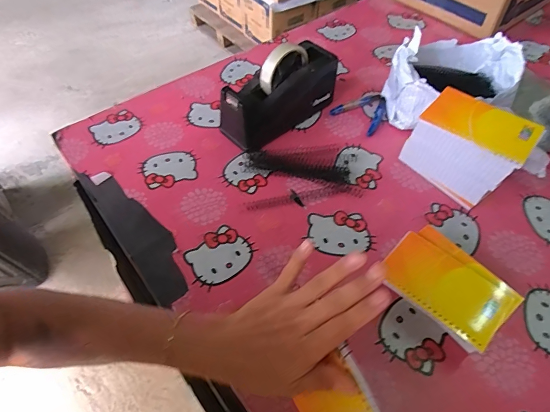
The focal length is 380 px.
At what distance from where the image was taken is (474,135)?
477 mm

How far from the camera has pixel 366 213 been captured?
540 mm

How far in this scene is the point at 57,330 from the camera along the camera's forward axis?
344 mm

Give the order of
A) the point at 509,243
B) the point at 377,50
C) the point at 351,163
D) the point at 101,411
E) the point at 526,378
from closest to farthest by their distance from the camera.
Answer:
the point at 526,378
the point at 509,243
the point at 351,163
the point at 377,50
the point at 101,411

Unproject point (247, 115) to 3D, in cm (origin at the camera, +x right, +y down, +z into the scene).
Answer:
(-4.0, -13.3, 55.7)

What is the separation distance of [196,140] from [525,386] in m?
0.549

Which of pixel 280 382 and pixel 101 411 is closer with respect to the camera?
pixel 280 382

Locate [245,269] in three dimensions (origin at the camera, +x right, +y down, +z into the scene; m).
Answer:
(-0.037, 0.082, 0.487)

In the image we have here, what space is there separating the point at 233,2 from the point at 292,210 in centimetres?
227.7

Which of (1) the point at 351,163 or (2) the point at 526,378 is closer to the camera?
(2) the point at 526,378

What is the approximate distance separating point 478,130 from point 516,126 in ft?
0.161

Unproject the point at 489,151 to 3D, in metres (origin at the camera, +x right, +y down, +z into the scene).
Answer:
(0.260, -0.066, 0.461)

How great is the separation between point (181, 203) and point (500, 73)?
1.848ft

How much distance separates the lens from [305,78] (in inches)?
23.46

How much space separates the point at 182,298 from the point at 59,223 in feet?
4.649

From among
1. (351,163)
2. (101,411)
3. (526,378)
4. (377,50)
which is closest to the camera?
(526,378)

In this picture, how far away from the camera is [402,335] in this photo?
43.7cm

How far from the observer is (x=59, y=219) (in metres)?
1.631

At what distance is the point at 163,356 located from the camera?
1.125 ft

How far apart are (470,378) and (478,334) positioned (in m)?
0.054

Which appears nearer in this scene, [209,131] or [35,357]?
[35,357]

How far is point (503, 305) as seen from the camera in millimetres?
415

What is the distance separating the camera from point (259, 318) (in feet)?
1.128
